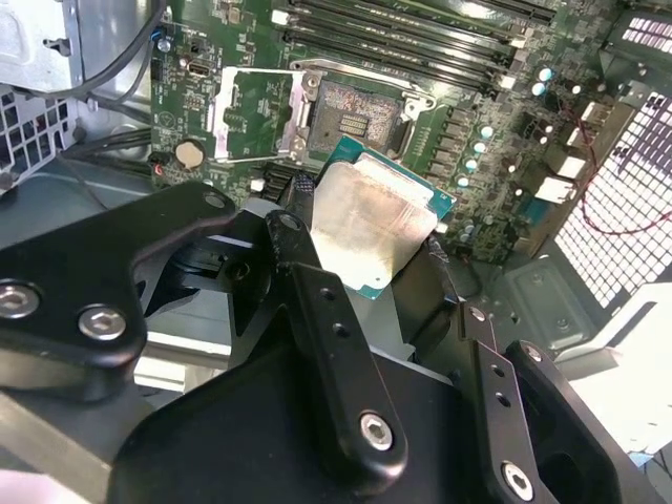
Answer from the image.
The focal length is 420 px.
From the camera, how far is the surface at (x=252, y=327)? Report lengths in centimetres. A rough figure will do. I'd estimate 10 cm.
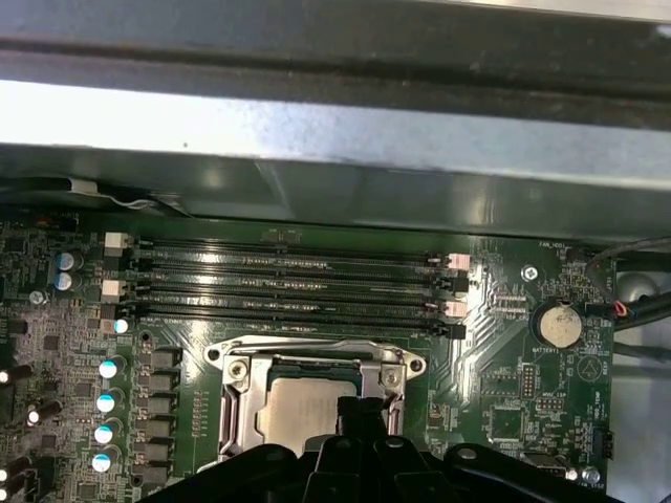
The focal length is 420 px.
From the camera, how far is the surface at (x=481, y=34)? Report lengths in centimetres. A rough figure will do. I'd estimate 5 cm.
